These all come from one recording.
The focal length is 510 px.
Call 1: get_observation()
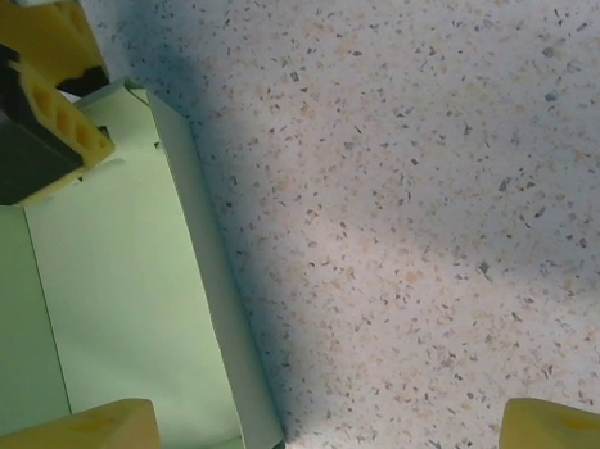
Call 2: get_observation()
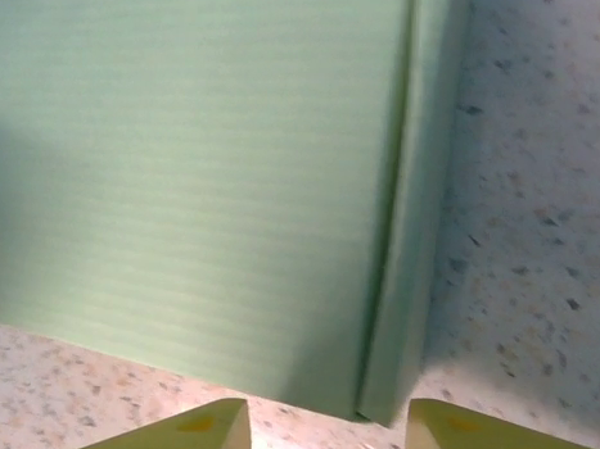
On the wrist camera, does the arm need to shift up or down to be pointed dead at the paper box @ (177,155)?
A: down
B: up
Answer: B: up
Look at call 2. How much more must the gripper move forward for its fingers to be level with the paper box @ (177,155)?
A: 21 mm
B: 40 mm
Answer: B: 40 mm
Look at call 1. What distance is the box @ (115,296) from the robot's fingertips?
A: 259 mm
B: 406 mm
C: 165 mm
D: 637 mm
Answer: C: 165 mm
